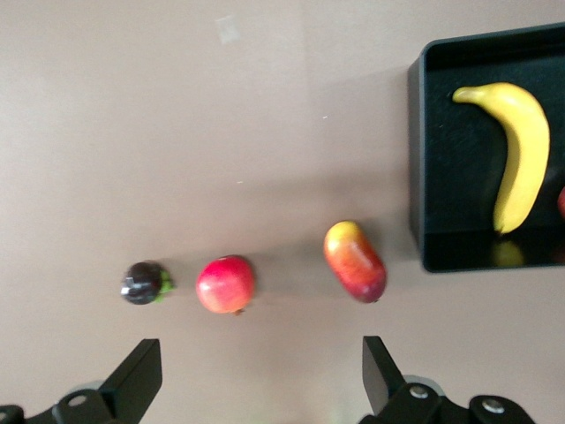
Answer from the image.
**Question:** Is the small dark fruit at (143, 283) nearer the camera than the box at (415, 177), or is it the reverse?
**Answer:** Going with the box.

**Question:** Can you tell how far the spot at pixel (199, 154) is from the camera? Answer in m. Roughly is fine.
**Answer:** Roughly 0.47 m from the viewpoint.

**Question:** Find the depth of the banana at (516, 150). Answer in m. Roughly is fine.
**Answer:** Estimated at 0.41 m.

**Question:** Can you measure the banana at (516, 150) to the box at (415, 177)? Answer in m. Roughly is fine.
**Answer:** About 0.13 m, straight-line.

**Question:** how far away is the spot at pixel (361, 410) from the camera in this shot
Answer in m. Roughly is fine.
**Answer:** It's roughly 0.59 m from the lens.

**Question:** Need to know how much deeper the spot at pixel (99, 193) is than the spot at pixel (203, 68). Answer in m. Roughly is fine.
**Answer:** The spot at pixel (99, 193) is 0.07 m farther back.

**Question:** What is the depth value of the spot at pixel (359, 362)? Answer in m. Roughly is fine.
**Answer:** Maybe 0.56 m.

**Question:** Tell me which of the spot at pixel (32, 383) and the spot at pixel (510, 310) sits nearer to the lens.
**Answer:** The spot at pixel (510, 310), I think.

